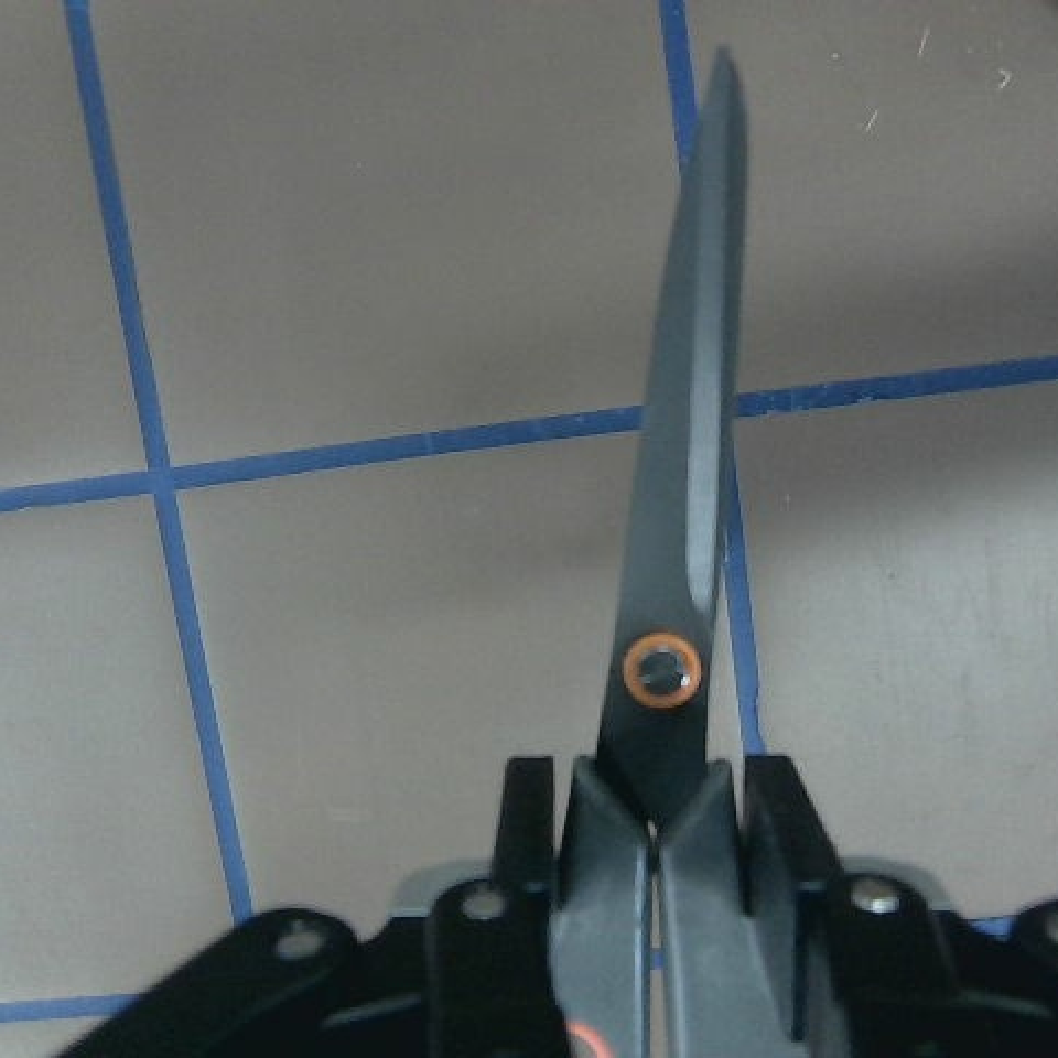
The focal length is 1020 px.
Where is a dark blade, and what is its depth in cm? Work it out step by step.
Position in the image: (653, 743)
Edges: (646, 817), (707, 90)
Apparent size = √((707 - 646)² + (817 - 90)²) = 730 px
Real size ≈ 10.0 cm
Distance = focal length × real size / apparent size = 1020 × 10.0 / 730 = 14.0 cm
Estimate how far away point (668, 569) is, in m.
0.136
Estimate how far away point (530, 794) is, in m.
0.147
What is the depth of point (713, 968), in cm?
13.2
